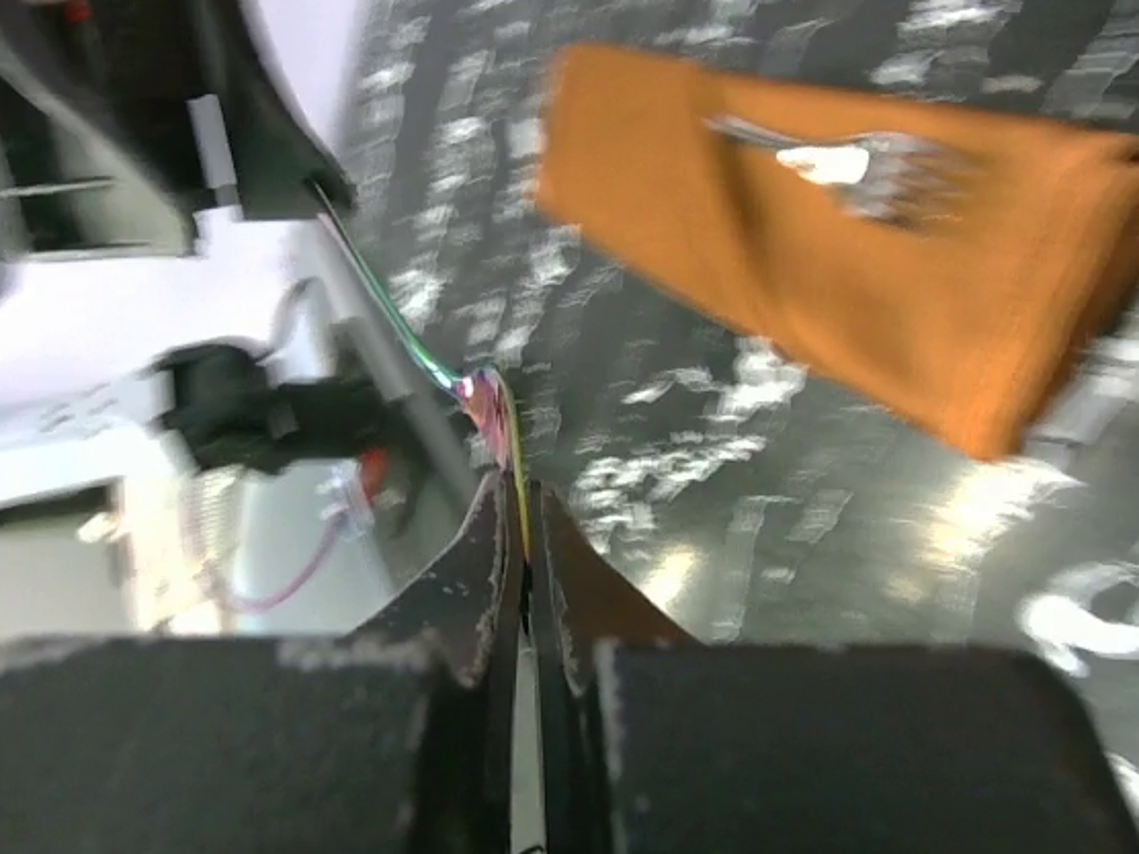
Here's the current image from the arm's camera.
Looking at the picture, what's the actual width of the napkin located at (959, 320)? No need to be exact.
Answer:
roughly 4 inches
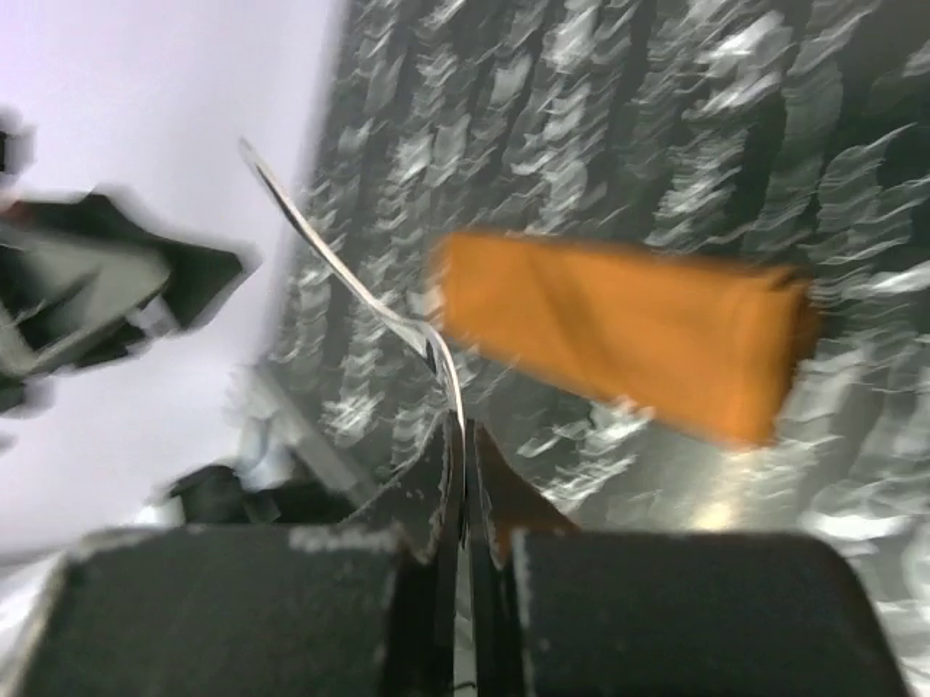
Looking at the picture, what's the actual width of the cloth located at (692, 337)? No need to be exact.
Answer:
roughly 4 inches
